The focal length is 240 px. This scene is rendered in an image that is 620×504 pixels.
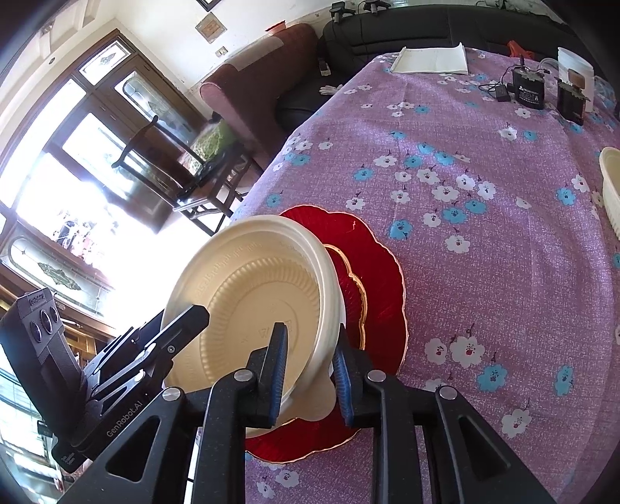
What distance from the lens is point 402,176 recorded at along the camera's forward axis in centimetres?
22.8

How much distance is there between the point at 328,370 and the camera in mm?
105

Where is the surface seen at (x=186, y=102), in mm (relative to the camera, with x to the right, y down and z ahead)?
(-1572, -2171, 2282)

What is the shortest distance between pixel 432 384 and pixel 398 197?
0.570 ft

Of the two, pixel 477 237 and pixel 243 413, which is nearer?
pixel 243 413

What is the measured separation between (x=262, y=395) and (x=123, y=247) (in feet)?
11.155

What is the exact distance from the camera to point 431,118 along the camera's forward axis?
24.6 cm

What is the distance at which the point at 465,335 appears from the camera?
0.138 metres

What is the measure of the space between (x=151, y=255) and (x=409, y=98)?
9.198ft

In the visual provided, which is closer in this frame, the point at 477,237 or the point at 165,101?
the point at 477,237

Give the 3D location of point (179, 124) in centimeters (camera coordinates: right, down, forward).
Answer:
(-165.3, -187.7, 237.4)

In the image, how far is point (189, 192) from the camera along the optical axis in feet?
4.138

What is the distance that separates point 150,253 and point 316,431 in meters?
2.899

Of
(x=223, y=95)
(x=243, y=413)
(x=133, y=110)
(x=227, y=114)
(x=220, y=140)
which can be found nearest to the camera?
(x=243, y=413)

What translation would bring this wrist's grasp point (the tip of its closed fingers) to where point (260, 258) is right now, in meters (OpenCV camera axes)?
(-0.037, -0.044, 0.056)

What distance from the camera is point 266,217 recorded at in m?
0.161

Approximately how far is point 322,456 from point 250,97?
141.3cm

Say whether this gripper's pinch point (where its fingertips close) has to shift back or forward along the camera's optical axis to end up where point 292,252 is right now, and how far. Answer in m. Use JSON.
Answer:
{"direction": "forward", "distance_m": 0.039}

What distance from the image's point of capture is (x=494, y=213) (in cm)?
16.1

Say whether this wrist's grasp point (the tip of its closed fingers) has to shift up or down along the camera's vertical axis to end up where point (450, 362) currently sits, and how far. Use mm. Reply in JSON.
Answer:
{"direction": "down", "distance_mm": 30}

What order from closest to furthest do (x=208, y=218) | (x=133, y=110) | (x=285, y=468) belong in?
(x=285, y=468), (x=208, y=218), (x=133, y=110)

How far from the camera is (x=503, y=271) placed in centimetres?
14.1

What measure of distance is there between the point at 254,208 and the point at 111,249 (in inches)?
125.95

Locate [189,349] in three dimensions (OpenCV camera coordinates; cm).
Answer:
(-9.4, 6.7, 16.9)

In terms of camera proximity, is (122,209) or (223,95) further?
(122,209)

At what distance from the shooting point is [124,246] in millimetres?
2469

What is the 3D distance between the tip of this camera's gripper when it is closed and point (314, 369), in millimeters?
32
